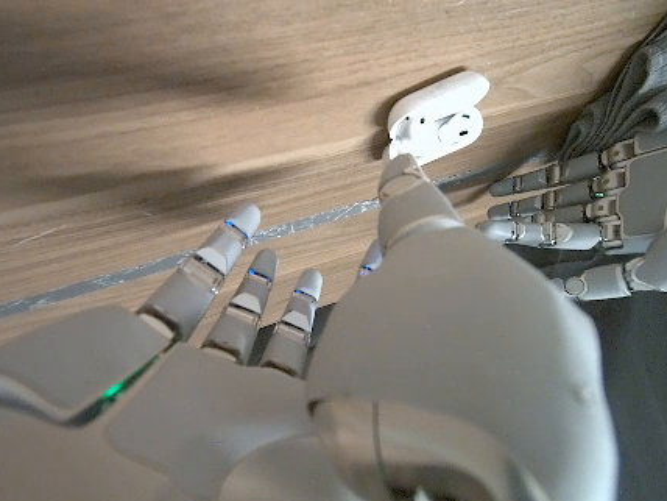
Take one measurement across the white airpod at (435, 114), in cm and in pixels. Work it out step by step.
Actual span ~ 4.1 cm
Opposite edges: (424, 89), (451, 152)
Span in pixels = sqrt((451 - 424)**2 + (152 - 89)**2) = 69 px
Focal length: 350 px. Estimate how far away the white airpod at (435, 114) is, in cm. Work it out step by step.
Depth = focal length * actual span / span in pixels = 350 * 4.1 / 69 = 20.8 cm
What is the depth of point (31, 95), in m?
0.130
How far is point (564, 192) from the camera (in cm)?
29.8
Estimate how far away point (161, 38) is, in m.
0.129
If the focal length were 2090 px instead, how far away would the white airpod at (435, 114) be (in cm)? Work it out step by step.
Depth = focal length * actual span / span in pixels = 2090 * 4.1 / 69 = 124.2 cm
